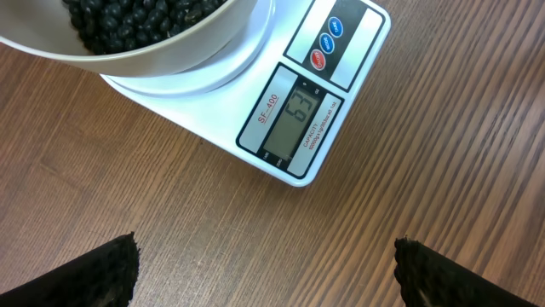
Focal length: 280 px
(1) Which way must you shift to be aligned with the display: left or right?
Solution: right
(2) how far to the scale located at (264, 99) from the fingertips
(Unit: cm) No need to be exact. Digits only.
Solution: 13
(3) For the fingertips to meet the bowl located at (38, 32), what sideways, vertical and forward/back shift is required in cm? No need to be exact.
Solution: left: 12; up: 7; forward: 9
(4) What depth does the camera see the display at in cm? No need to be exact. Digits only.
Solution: 20
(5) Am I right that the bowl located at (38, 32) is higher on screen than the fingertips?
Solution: yes
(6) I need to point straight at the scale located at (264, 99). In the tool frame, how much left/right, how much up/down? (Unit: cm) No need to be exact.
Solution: left: 1; up: 2
